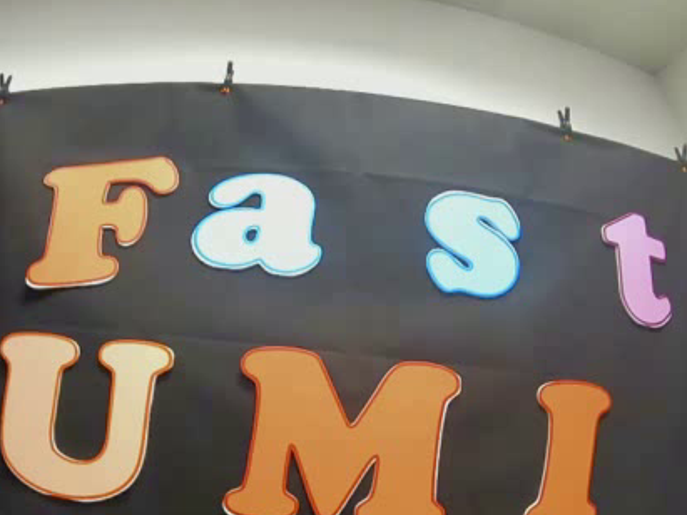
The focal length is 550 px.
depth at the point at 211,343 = 817mm.
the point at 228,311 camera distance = 846mm.
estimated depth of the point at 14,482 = 683mm.
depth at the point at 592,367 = 891mm.
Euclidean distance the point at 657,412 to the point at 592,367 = 191mm.
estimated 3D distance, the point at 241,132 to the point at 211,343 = 463mm.
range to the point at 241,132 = 989mm.
